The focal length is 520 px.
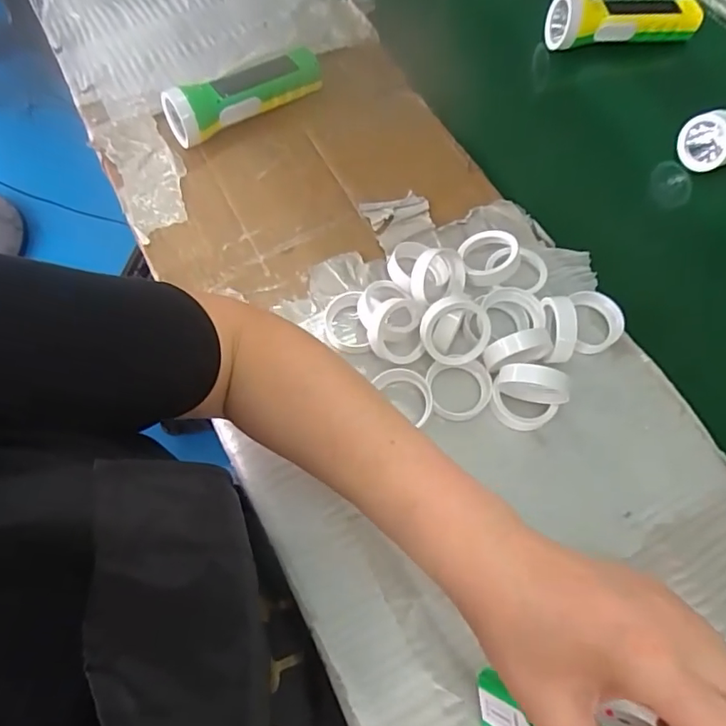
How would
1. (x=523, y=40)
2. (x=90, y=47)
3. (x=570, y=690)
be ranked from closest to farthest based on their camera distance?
(x=570, y=690) < (x=90, y=47) < (x=523, y=40)

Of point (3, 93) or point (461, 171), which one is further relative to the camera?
point (3, 93)

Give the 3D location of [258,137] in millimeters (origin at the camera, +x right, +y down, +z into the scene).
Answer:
(-109, -232, 542)

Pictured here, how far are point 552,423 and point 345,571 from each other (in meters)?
0.201

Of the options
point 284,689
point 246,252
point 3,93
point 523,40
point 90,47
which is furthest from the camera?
point 3,93

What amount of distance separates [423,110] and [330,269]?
0.221m

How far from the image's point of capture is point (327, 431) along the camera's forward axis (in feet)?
0.940

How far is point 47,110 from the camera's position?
5.017 ft

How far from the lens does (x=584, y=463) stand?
416 mm

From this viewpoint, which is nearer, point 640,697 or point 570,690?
point 640,697

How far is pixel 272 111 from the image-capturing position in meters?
0.565

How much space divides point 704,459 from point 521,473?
0.469 feet

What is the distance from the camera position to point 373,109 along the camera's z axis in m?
0.580

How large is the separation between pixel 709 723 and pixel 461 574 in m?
0.098

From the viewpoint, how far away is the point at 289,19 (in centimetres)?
62.9

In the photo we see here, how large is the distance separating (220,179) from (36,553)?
0.435m

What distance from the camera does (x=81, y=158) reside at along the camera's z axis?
1585 millimetres

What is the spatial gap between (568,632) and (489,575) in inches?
1.48

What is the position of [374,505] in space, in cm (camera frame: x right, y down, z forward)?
(0.6, 7.6, 27.3)

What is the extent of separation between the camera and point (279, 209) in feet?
1.683

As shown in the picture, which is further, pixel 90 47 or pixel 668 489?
pixel 90 47

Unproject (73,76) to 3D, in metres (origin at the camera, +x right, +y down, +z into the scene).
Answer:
(-0.324, -0.318, 0.578)

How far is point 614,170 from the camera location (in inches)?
29.32
